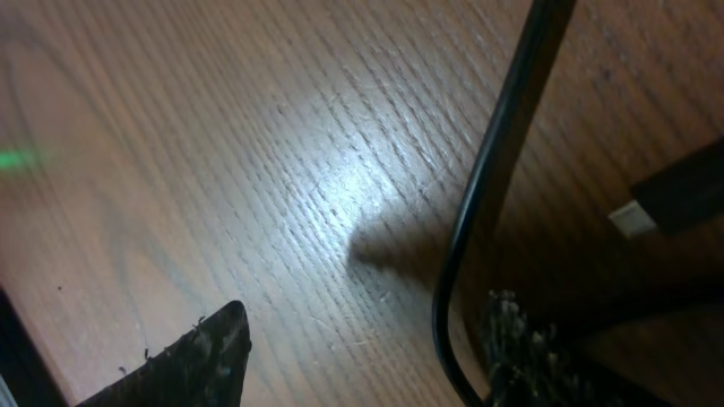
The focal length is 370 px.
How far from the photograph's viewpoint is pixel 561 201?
0.084 metres

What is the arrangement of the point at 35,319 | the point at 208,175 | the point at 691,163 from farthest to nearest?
the point at 35,319
the point at 208,175
the point at 691,163

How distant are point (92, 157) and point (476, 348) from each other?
17.9 cm

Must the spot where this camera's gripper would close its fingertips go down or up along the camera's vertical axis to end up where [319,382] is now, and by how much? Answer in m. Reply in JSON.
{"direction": "down", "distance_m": 0.031}

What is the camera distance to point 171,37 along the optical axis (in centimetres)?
12.8

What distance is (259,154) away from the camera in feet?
0.399

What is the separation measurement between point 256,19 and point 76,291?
0.622ft

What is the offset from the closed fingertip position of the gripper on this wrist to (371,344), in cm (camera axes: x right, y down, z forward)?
(0.4, 1.1, 2.4)

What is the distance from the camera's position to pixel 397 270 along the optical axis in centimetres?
10.8

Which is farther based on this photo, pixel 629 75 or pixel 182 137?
pixel 182 137

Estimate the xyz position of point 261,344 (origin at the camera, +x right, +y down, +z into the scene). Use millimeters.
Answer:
(-38, 55, 142)

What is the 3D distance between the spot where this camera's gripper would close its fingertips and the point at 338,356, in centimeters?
3.7

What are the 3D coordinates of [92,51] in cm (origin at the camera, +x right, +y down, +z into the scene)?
(-10.9, -6.2, 14.9)

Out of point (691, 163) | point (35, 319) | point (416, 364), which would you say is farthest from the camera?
point (35, 319)

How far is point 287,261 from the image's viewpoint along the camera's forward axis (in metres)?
0.126

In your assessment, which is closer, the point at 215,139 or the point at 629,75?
the point at 629,75

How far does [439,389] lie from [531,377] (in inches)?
1.80

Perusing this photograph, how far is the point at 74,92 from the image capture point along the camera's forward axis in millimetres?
161

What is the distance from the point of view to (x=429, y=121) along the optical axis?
9.4 centimetres

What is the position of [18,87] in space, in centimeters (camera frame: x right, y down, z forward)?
(-17.0, -5.7, 18.2)

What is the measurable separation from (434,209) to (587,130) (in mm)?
39

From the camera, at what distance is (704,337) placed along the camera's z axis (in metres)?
0.077

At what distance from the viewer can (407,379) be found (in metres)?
0.115

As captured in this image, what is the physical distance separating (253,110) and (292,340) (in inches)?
3.26

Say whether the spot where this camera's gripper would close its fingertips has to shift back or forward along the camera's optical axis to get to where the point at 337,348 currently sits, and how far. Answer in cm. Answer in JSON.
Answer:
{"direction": "forward", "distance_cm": 3.0}

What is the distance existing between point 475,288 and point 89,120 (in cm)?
17.3

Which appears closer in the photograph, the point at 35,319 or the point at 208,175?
the point at 208,175
